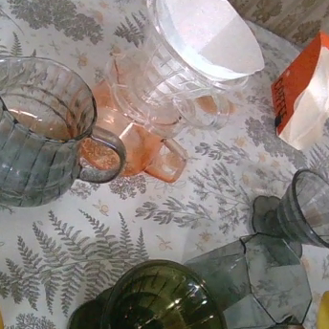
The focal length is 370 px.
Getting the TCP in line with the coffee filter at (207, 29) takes 4.0 cm right and 4.7 cm up.
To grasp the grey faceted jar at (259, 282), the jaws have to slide right.
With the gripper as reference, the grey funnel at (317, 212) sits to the right.
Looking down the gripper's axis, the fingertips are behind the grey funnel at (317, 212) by 34.5 cm.
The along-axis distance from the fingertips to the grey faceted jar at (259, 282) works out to 16.7 cm.
